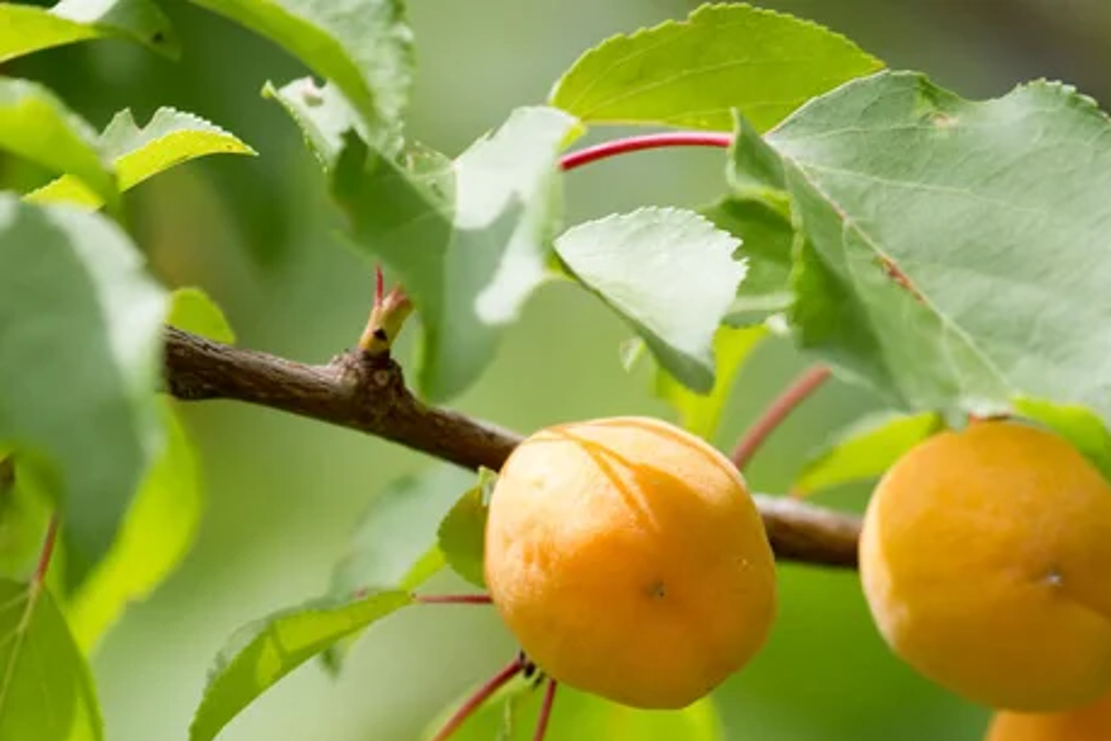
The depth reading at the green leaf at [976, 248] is 0.388 meters.
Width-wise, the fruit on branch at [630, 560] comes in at 0.040 meters.
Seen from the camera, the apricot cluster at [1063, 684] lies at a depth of 0.424 meters.
